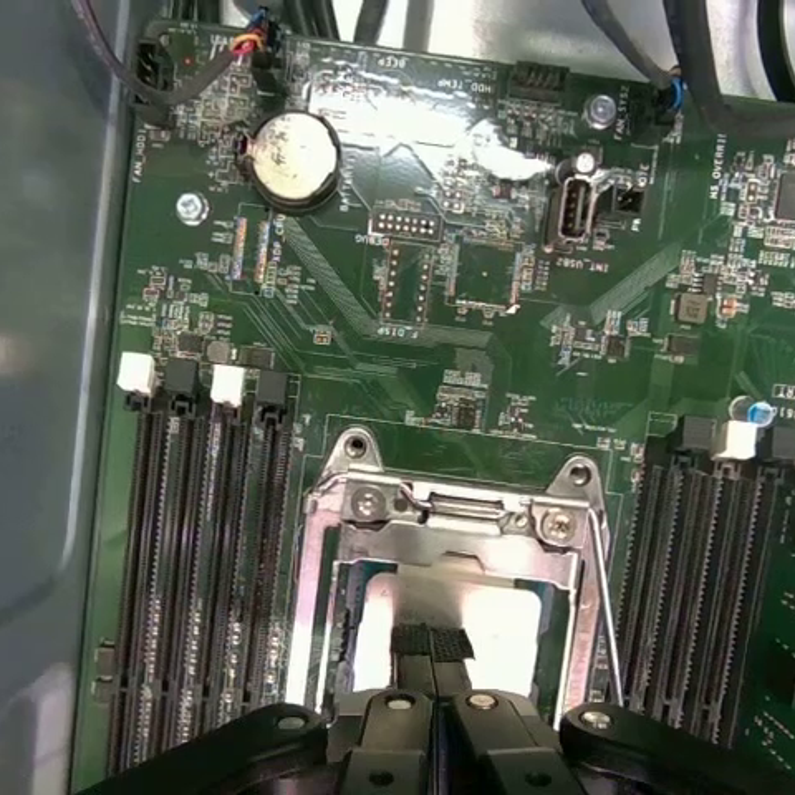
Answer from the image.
The round coin battery measures 2.4 cm across.
Looking through the camera, the cpu is about 15.9 cm away.
Between the cpu at [507, 618] and the round coin battery at [292, 156], the distance is 12.2 cm.
